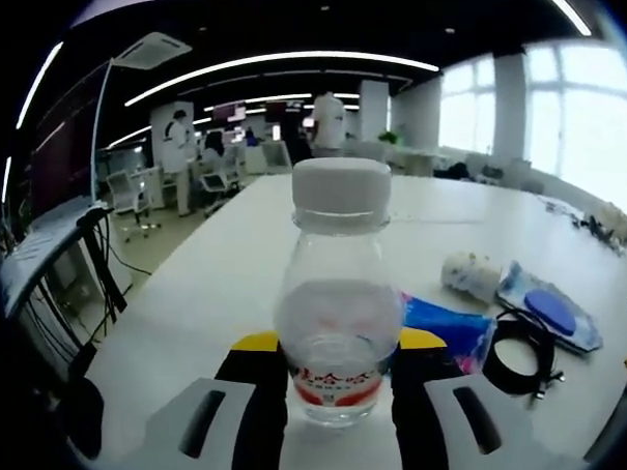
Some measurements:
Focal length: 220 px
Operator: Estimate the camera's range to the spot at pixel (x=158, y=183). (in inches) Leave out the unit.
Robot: 115.9
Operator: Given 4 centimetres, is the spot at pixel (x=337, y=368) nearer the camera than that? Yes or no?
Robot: No.
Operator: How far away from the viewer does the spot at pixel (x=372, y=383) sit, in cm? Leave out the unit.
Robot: 7.9
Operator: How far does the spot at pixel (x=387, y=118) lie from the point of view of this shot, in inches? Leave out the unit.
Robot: 195.0
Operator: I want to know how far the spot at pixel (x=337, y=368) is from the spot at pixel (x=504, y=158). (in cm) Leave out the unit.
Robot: 342.8
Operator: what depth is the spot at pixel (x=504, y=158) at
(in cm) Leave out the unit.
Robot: 203.3
